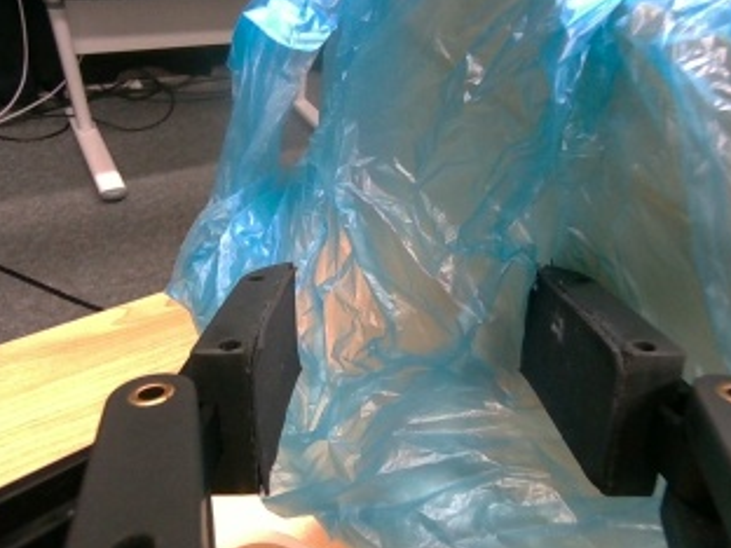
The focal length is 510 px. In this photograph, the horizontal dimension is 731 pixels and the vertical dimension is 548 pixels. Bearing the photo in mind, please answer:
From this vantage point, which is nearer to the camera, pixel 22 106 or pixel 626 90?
pixel 626 90

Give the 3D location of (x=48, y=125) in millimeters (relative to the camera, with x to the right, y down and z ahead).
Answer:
(-1002, -470, 1592)

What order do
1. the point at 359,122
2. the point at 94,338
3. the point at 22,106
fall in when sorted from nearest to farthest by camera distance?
the point at 359,122 < the point at 94,338 < the point at 22,106

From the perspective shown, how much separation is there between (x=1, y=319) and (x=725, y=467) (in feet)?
4.268

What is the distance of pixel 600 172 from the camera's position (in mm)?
87

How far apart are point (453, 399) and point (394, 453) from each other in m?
0.018

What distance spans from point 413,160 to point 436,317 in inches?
1.24

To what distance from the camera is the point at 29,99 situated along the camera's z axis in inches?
63.28

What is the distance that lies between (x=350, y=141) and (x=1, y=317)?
4.070 feet

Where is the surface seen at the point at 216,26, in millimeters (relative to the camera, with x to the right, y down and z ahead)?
(-482, -801, 1643)

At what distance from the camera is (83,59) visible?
1.734 metres

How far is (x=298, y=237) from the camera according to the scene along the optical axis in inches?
4.74

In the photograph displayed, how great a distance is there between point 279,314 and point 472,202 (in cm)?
4.1

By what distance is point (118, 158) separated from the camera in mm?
1529

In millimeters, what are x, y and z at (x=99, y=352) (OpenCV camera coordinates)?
(-186, 55, 353)

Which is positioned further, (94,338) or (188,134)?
(188,134)

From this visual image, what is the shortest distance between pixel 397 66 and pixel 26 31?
1.844m

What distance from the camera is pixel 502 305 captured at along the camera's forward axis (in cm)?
9.8

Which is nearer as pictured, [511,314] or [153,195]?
[511,314]

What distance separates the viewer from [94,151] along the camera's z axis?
1.480 m

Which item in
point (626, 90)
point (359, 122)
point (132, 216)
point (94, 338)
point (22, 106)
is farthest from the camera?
point (22, 106)

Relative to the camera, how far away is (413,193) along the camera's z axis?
10.0cm

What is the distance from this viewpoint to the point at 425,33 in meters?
0.092
